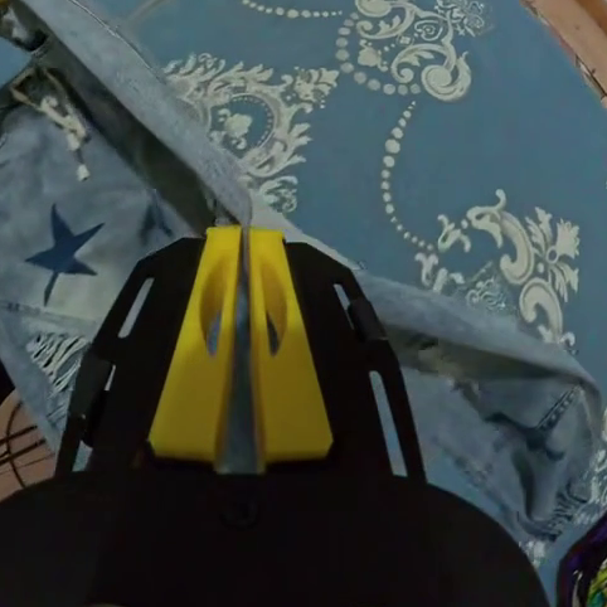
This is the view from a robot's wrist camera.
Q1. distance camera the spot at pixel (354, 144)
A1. 16.1 inches

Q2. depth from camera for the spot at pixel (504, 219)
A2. 17.4 inches

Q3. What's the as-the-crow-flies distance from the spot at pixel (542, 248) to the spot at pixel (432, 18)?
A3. 15.6 inches

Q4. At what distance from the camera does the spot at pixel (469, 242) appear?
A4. 17.0 inches

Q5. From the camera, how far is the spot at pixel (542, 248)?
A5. 18.0 inches

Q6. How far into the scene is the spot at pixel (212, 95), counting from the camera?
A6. 15.3 inches

